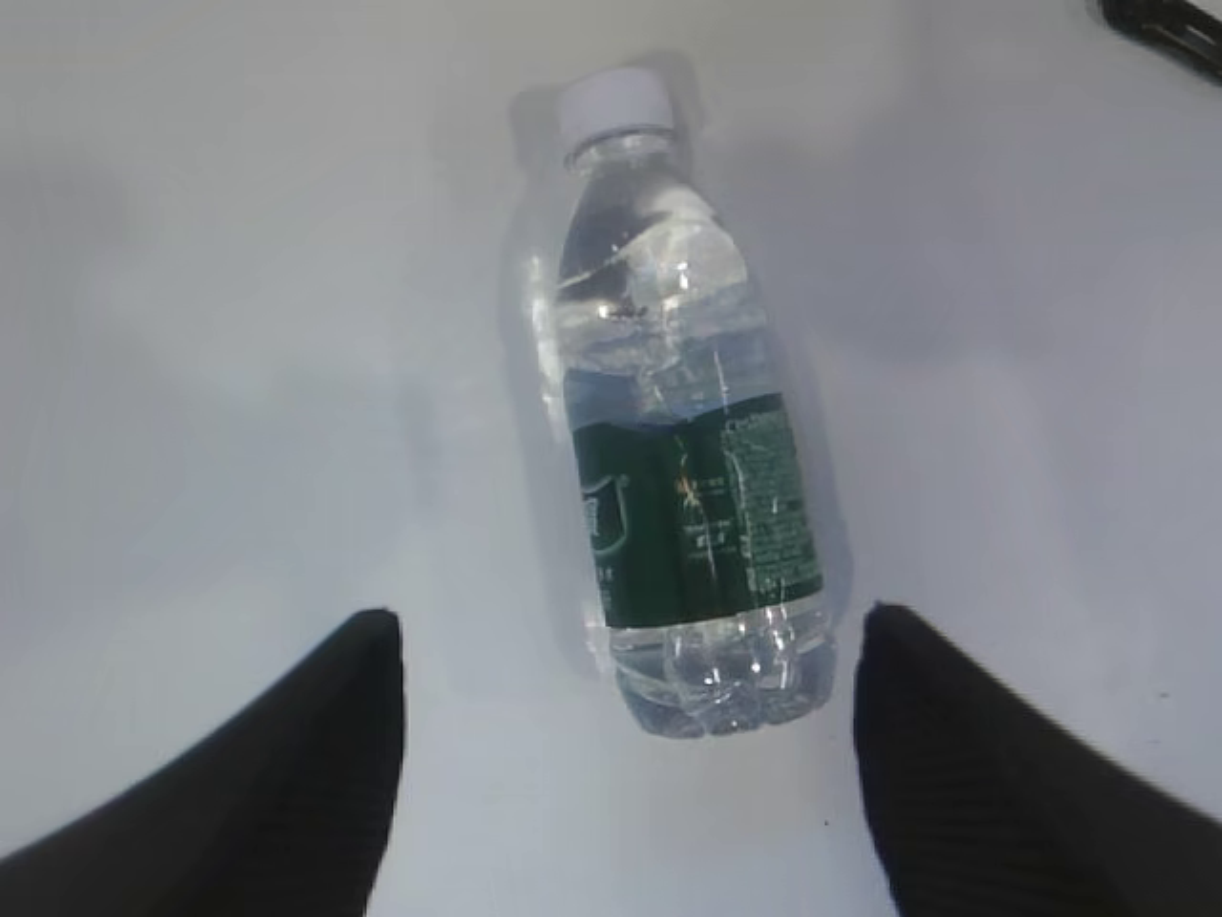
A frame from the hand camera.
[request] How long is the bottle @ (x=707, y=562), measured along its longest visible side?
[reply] 17.6 cm
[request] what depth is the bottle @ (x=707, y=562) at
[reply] 23.1 cm
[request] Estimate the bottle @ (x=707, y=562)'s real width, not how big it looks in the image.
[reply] 5.7 cm
